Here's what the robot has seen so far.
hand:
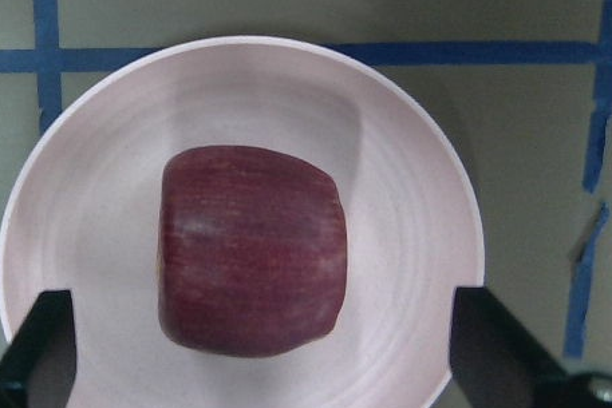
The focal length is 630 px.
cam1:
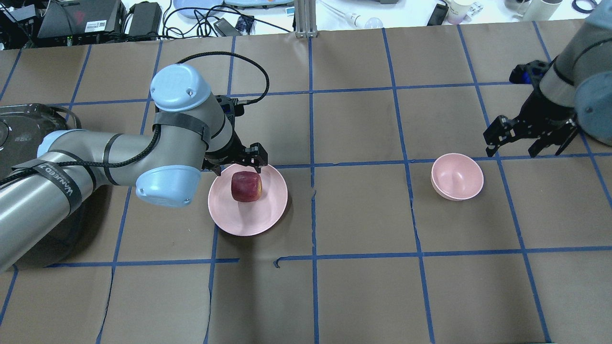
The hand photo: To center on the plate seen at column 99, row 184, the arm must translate left.
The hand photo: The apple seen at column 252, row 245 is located 4 centimeters from the end effector's fingertips.
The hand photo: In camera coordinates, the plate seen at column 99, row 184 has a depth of 26 centimeters.
